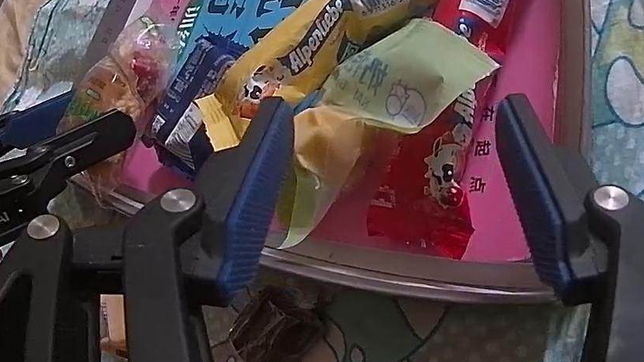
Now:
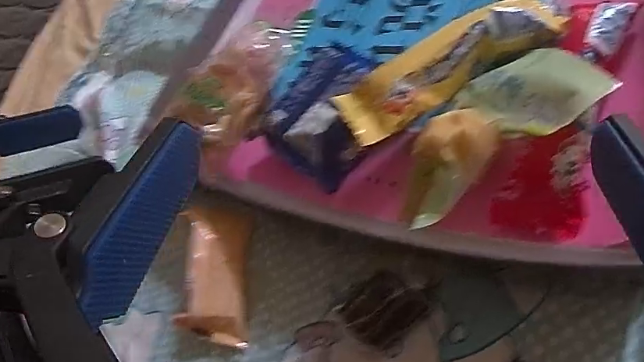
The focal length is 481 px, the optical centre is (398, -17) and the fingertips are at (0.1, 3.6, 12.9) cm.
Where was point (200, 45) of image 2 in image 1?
[95, 51]
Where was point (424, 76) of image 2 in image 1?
[280, 67]
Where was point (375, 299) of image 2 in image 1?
[260, 322]
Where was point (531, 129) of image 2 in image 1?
[397, 126]
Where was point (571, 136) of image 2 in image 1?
[444, 133]
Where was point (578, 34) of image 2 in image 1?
out of view
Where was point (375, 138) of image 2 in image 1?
[229, 146]
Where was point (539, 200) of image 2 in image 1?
[418, 208]
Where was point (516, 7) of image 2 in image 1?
out of view
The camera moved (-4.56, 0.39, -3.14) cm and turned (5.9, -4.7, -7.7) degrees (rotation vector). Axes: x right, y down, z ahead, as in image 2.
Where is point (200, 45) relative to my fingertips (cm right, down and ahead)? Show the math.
Match in image 1: (95, 51)
Lens distortion: too large to triangulate
Estimated depth ≈ 32.5 cm
Right of the camera ≈ -14.3 cm
Down from the camera ≈ 4.5 cm
From the fingertips = (right, down, depth) - fingertips = (-14.3, 4.5, 32.5) - (0.1, 3.6, 12.9) = (-14.4, 0.9, 19.6) cm
If I closed now, would that point be between the fingertips? no
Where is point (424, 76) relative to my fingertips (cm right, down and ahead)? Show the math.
Match in image 1: (280, 67)
Lens distortion: small
Without the rotation = (280, 67) rotated by (-5.9, 4.7, 7.7) degrees = (305, 103)
Disparity in x = 305 - 424 = -119 px
Pixels from centre = 305 - 398 = -93 px
Depth = (focal length * move right - pixels from centre * move ahead) / disparity = (481 * (-4.56) - (-93) * (-3.14)) / (-119) = (-2193.36 - 292.02) / (-119) = -2485.38 / (-119) = 20.9 cm
Right of the camera = (x - centre x) * depth / focal length = (424 - 398) * 20.9 / 481 = 1.1 cm
Down from the camera = (y - centre y) * depth / focal length = (76 - (-17)) * 20.9 / 481 = 4.0 cm
From the fingertips = (right, down, depth) - fingertips = (1.1, 4.0, 20.9) - (0.1, 3.6, 12.9) = (1.0, 0.4, 8.0) cm
If I closed now, would that point be between the fingertips? no
